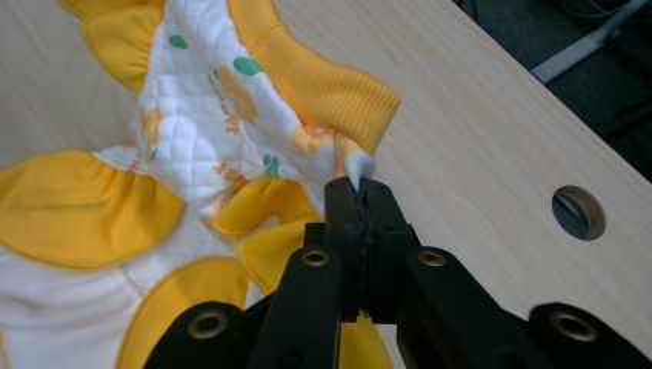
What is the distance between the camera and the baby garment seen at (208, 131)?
about 14.5cm
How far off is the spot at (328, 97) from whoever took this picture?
about 9.2cm
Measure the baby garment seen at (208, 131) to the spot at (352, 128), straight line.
about 8.0cm
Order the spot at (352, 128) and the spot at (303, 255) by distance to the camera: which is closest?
the spot at (303, 255)
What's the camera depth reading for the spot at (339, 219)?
about 7.9cm
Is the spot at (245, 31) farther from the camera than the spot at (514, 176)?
no
